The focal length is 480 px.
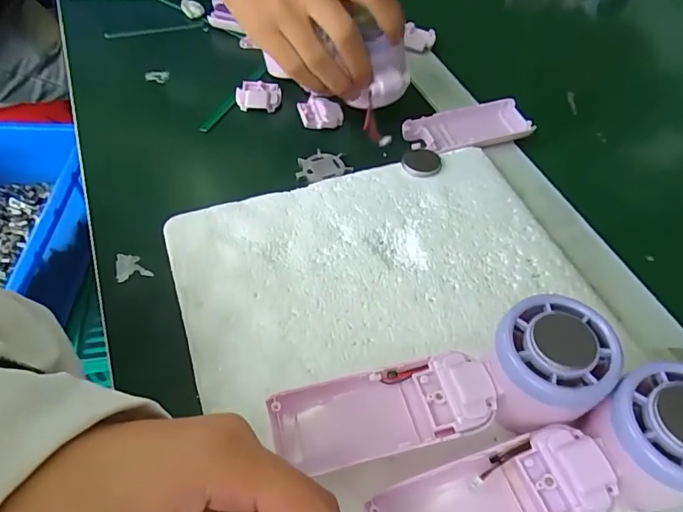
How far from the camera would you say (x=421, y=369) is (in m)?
0.241

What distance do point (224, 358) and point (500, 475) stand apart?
6.28 inches

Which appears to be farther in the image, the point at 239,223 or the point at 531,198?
the point at 531,198

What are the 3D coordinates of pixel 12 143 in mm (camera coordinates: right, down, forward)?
(-505, -171, 751)

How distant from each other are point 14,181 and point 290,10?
678 millimetres

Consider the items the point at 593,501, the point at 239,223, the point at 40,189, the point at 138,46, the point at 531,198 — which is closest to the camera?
the point at 593,501

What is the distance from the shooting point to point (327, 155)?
38.7 cm

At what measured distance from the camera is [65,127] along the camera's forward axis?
28.94 inches

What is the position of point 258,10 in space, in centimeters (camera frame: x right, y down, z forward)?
(-5.8, -17.2, 34.7)

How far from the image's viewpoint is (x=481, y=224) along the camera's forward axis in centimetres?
33.3

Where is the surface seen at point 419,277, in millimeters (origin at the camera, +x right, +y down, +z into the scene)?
(51, 14, 307)

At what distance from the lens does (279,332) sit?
0.278m

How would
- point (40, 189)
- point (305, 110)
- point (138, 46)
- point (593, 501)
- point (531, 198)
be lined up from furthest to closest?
1. point (40, 189)
2. point (138, 46)
3. point (305, 110)
4. point (531, 198)
5. point (593, 501)

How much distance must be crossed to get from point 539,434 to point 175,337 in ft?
0.718

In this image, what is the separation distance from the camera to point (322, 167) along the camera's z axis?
37.8cm

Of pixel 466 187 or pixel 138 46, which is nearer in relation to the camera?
pixel 466 187

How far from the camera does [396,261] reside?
0.317 metres

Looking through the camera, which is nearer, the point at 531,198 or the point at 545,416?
the point at 545,416

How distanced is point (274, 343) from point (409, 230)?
0.404ft

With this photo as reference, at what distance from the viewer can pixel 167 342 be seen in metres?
0.301

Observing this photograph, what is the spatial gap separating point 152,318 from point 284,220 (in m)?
0.108

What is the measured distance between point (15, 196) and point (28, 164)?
0.057 meters

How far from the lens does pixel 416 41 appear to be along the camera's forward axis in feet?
1.623
